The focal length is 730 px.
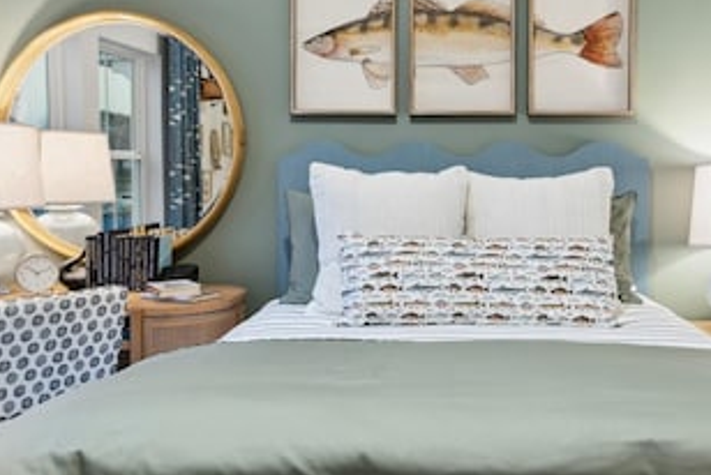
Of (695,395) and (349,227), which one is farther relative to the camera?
(349,227)

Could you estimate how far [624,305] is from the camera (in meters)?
2.48

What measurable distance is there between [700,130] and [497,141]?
0.84 metres

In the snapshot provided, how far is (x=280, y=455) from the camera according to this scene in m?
1.09

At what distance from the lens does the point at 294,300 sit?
8.87ft

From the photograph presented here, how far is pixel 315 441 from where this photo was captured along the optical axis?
1110 mm

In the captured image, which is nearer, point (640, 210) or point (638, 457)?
point (638, 457)

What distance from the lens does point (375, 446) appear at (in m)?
1.09

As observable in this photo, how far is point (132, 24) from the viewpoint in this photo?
3138mm

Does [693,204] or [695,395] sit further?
[693,204]

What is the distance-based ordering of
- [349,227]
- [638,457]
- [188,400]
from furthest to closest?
[349,227], [188,400], [638,457]

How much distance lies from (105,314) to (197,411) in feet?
3.44

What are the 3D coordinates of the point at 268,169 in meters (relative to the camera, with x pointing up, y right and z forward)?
(0.29, -0.34, 3.10)

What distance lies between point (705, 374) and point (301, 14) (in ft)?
7.37

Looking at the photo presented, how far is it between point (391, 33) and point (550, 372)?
196 centimetres

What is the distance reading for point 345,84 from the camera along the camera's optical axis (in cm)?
301

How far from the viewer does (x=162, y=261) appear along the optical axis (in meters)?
2.93

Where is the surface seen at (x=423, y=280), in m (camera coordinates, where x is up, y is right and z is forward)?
(-0.13, 0.21, 2.20)

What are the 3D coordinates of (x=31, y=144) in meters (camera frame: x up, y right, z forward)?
(0.33, -1.12, 2.73)

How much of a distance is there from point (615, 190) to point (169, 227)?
1.84 m

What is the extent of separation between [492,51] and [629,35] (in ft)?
1.83

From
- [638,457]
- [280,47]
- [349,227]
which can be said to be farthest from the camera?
[280,47]

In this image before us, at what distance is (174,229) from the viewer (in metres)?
3.16
